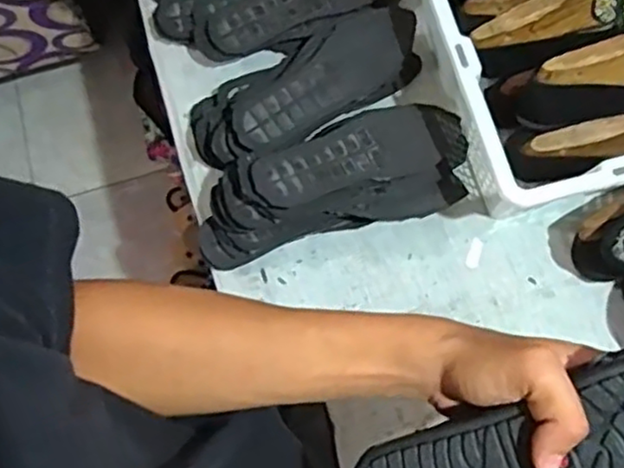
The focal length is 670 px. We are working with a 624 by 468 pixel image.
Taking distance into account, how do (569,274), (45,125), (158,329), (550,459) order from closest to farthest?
(550,459), (158,329), (569,274), (45,125)

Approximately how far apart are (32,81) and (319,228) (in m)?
1.15

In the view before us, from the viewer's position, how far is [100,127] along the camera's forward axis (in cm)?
153.3

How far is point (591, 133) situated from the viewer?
669mm

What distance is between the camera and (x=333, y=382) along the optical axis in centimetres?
39.3

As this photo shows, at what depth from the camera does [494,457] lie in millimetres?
348

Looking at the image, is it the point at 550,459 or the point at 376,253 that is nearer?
the point at 550,459

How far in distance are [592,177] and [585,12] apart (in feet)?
0.66

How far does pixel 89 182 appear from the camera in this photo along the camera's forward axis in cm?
155.0

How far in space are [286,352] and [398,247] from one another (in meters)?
0.36

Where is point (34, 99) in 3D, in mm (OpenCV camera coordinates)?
(-612, -304, 1525)

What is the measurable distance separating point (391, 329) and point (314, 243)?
0.36m

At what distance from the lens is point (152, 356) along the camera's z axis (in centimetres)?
39.1

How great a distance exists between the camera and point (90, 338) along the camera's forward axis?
1.277 feet

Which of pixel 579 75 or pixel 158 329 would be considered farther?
pixel 579 75

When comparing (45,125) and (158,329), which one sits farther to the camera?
(45,125)

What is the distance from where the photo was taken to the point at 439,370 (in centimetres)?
37.6

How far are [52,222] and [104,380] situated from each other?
0.09 metres

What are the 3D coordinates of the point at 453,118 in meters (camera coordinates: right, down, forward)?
(0.157, -0.128, 0.727)

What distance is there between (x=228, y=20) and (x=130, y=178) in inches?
33.81

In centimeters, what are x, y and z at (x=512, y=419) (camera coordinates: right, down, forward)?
(10.3, 9.4, 34.5)

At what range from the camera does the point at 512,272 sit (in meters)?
0.72

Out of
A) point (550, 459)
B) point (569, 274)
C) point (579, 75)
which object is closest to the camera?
point (550, 459)
